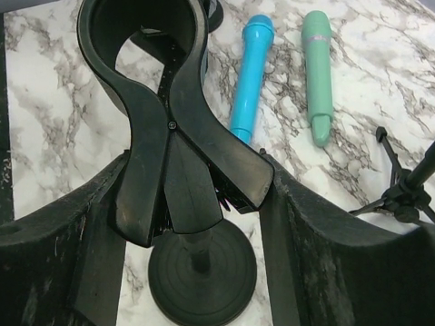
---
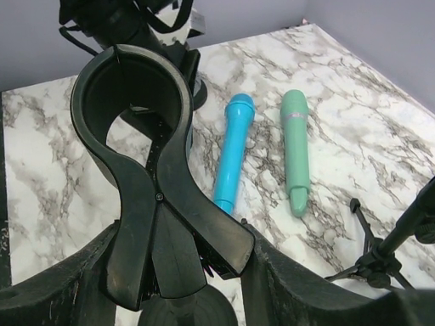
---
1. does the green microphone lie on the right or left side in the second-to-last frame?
right
